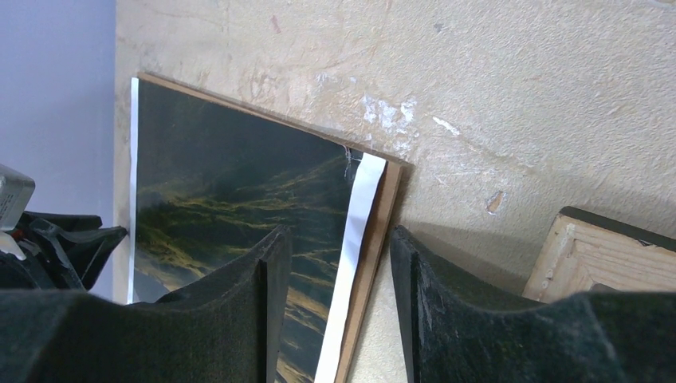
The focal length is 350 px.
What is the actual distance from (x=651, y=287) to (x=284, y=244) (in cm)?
10.9

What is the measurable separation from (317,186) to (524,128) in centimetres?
10.2

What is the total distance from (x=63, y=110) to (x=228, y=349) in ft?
1.50

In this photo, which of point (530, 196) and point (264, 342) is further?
point (530, 196)

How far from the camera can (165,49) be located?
29.4cm

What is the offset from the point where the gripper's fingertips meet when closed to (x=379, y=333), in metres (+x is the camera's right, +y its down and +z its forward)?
(0.019, 0.050, 0.017)

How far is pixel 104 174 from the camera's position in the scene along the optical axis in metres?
0.44

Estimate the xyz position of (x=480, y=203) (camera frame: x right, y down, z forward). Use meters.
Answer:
(0.052, 0.002, 0.131)

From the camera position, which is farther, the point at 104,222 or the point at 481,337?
the point at 104,222

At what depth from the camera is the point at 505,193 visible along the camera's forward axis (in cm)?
12.5

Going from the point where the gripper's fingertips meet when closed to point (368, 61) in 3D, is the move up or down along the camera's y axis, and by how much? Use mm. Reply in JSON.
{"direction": "up", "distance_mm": 78}

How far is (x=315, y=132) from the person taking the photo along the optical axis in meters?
0.18

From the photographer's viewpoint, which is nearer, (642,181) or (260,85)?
(642,181)

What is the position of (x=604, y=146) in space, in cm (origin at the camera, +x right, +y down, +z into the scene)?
(8.0, -1.6, 10.5)

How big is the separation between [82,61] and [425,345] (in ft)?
1.56

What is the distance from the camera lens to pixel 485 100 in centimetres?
12.7

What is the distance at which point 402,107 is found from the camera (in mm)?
150

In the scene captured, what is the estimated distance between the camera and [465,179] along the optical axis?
13.4 cm

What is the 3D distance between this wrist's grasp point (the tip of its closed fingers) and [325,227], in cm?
3.5

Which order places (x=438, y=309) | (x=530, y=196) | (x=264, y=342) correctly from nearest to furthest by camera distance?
(x=438, y=309), (x=264, y=342), (x=530, y=196)

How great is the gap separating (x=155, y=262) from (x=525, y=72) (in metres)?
0.35

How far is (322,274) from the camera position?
0.19 meters

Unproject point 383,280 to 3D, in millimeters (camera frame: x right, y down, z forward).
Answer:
(18, 39, 163)

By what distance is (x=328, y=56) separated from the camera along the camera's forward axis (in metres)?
0.17

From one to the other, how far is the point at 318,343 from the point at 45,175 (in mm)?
409

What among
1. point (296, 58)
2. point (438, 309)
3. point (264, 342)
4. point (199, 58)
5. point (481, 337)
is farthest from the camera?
point (199, 58)

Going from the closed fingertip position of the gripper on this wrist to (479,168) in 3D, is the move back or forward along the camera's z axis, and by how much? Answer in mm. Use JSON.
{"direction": "back", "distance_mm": 19}
